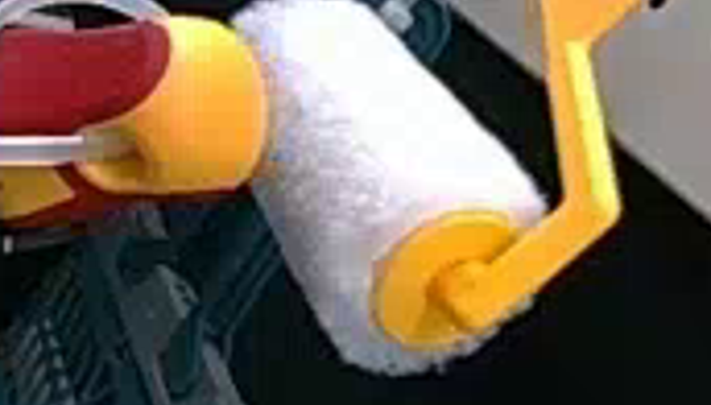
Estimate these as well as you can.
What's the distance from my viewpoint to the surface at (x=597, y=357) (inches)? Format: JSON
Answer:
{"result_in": 9}
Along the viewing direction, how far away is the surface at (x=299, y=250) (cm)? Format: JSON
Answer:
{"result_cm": 16}
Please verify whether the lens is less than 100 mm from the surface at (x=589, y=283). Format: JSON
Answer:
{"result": false}
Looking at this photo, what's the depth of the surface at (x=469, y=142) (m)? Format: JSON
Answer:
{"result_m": 0.15}
